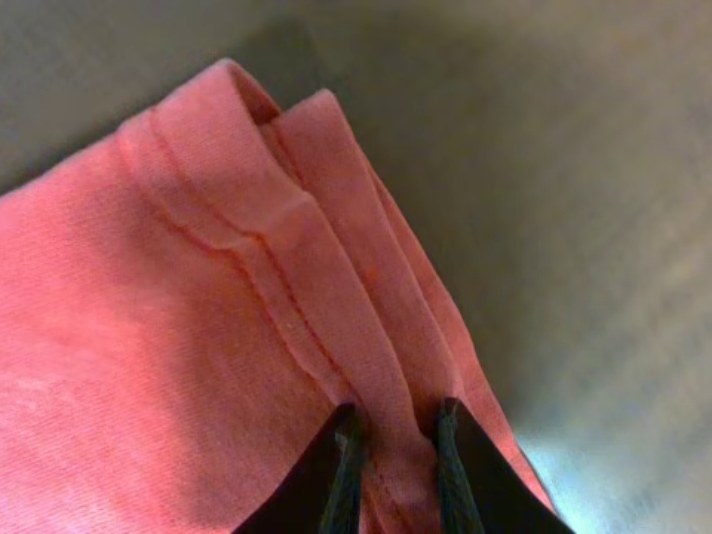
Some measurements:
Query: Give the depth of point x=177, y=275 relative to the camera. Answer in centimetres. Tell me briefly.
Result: Roughly 9.5 cm.
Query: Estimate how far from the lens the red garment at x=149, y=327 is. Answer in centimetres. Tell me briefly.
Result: Around 9.6 cm.
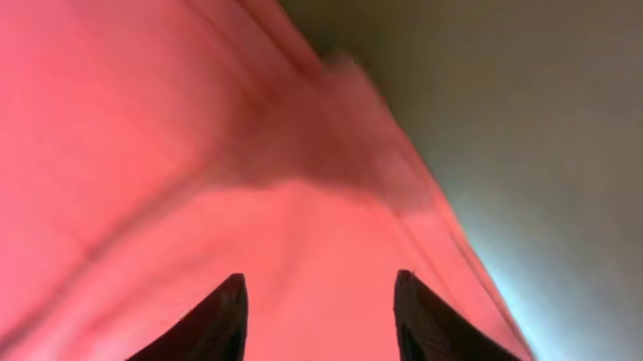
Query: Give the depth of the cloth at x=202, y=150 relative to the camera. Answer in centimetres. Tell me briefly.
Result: Roughly 13.4 cm.
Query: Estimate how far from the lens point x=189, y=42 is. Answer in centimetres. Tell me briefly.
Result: Around 12.1 cm.
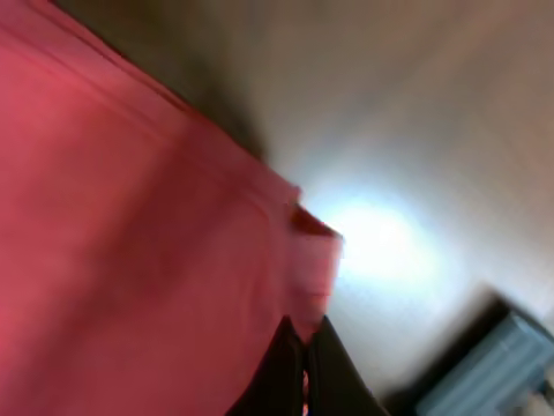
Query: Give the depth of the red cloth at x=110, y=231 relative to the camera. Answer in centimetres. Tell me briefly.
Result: Roughly 19.5 cm.
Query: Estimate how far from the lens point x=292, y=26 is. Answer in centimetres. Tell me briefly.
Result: Around 16.8 cm.
